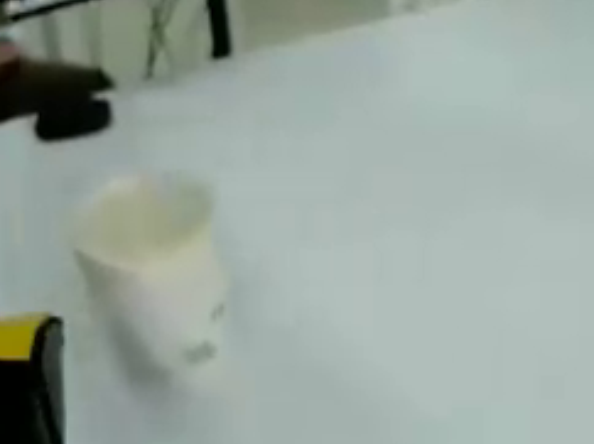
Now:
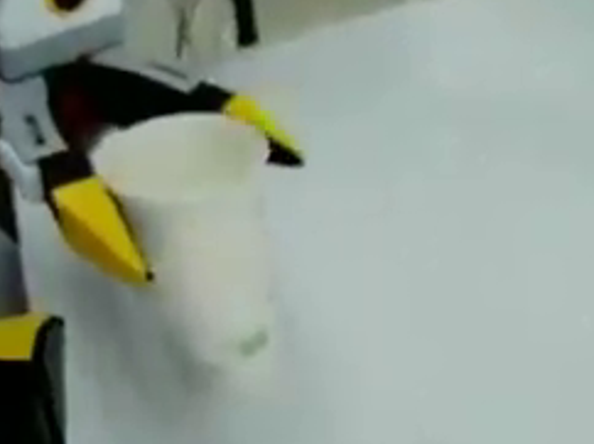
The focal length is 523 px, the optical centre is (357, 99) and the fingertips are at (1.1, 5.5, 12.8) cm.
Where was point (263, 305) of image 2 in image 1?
[214, 318]
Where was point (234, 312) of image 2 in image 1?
[185, 324]
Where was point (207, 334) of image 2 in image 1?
[161, 341]
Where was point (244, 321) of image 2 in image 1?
[193, 332]
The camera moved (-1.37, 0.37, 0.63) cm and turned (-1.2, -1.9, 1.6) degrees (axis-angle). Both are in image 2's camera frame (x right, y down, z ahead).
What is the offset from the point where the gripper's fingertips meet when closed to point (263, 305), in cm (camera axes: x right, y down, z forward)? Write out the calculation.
Same point in image 1: (214, 318)
Lens distortion: too large to triangulate
Estimated depth ≈ 23.8 cm
Right of the camera ≈ -4.6 cm
Down from the camera ≈ 10.1 cm
From the fingertips = (right, down, depth) − fingertips = (-4.6, 10.1, 23.8) − (1.1, 5.5, 12.8) = (-5.7, 4.6, 11.0) cm
Is that point where the fingertips would close? no
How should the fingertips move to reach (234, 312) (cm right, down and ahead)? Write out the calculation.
Same point in image 1: (185, 324)
Lens distortion: too large to triangulate
Estimated depth ≈ 22.5 cm
Right of the camera ≈ -5.8 cm
Down from the camera ≈ 10.0 cm
From the fingertips = (right, down, depth) − fingertips = (-5.8, 10.0, 22.5) − (1.1, 5.5, 12.8) = (-6.9, 4.5, 9.7) cm
Is that point where the fingertips would close? no
